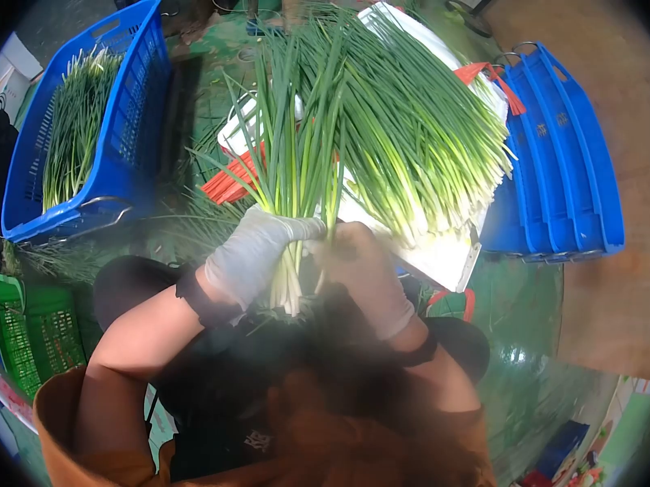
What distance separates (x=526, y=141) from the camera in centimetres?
46.8

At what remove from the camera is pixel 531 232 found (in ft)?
1.616

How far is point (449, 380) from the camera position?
23.3 cm

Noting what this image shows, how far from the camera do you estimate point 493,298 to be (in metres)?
0.822

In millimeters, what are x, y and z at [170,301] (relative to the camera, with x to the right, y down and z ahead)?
(-147, 55, 199)

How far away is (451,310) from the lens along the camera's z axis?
76.9 cm

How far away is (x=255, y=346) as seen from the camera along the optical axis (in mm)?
342

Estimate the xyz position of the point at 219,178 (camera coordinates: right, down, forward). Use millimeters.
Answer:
(-140, -86, 303)

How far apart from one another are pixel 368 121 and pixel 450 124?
0.581 feet

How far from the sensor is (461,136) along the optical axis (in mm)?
377

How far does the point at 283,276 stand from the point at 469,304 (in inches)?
30.07

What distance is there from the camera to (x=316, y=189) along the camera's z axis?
27.2 cm

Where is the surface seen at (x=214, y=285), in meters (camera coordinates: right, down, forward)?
(-0.101, 0.038, 0.210)

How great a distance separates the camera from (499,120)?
457 mm

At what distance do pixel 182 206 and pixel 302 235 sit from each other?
0.586 metres

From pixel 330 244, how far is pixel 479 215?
0.274 meters
